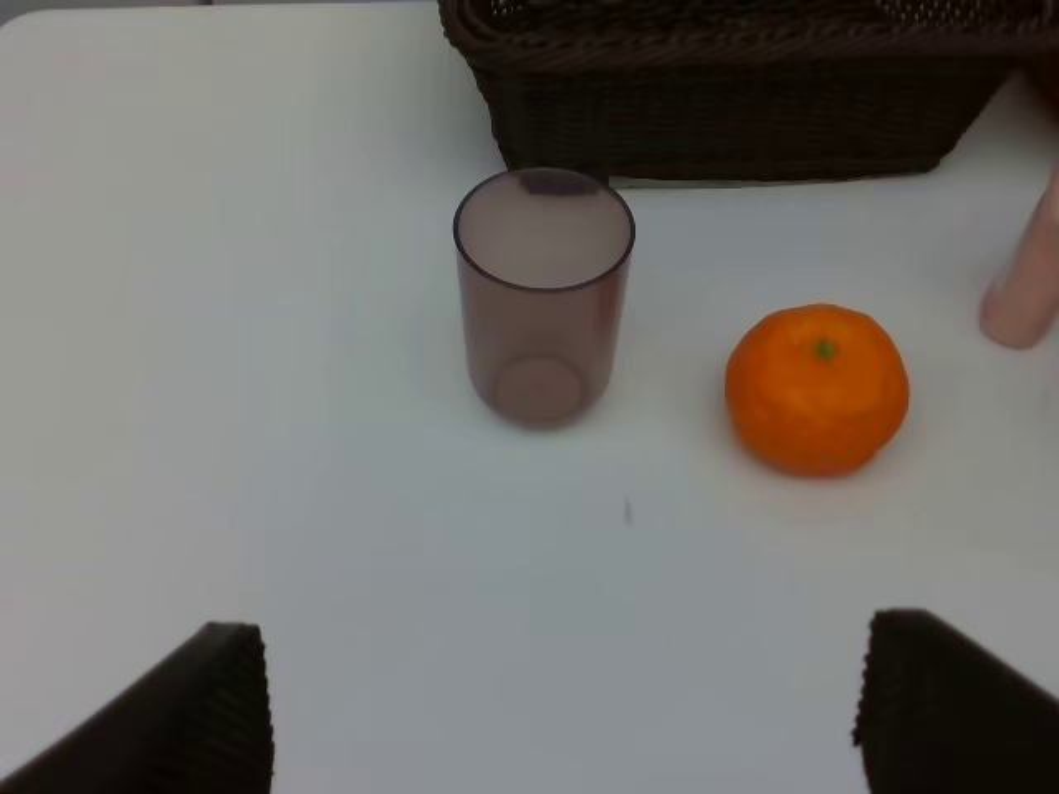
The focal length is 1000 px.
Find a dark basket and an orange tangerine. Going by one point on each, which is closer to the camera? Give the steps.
Dark basket: pixel (728, 116), depth ≈ 49.5 cm
Orange tangerine: pixel (818, 391), depth ≈ 40.1 cm
Comparison: 40.1 < 49.5
Answer: orange tangerine
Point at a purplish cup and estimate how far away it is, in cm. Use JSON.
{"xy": [543, 295], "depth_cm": 36.7}
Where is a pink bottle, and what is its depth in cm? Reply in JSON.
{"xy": [1028, 282], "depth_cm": 45.3}
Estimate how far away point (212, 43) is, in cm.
60.0
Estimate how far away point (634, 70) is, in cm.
46.5
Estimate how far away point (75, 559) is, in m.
0.40
